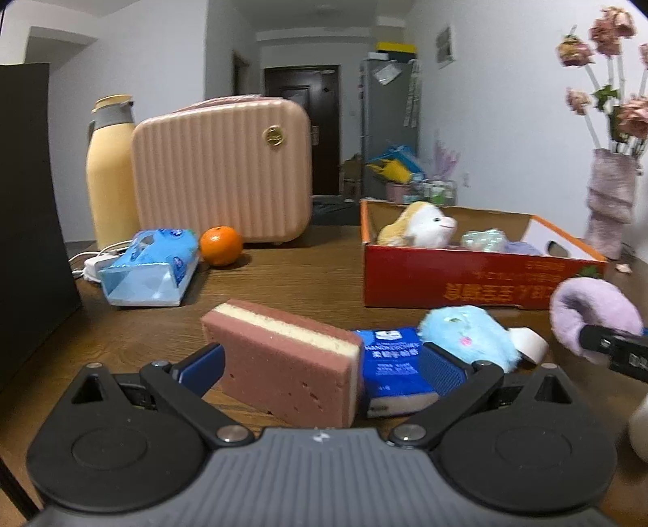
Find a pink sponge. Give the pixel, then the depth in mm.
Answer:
(284, 365), 157 mm

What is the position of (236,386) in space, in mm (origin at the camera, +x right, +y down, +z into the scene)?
(-59, 79, 193)

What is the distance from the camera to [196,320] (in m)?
0.299

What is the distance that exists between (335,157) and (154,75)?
3.036 meters

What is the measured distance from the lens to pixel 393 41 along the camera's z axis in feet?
9.179

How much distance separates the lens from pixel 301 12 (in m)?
2.838

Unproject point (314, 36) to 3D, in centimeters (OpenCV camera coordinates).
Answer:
(-11.1, -346.2, 349.2)

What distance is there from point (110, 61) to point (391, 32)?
317.3cm

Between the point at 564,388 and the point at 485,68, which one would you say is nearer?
the point at 564,388

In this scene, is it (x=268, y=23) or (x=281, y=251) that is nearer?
(x=281, y=251)

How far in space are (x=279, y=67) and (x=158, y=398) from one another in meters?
4.975

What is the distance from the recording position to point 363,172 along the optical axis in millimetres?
2946

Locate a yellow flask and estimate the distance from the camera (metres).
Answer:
(109, 170), 0.433 metres

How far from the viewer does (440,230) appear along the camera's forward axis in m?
0.326

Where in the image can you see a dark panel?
[28, 227]

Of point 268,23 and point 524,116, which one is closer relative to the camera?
point 524,116

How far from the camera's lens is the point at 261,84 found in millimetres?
3962

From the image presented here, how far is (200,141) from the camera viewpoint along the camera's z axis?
0.409 m

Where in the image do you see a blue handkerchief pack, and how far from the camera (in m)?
(395,361), 0.204 m

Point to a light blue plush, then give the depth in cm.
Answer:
(466,337), 21.0 cm

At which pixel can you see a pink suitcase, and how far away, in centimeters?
(223,174), 43.3 centimeters

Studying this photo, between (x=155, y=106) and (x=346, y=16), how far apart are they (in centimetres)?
274.6

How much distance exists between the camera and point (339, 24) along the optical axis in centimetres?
326.5
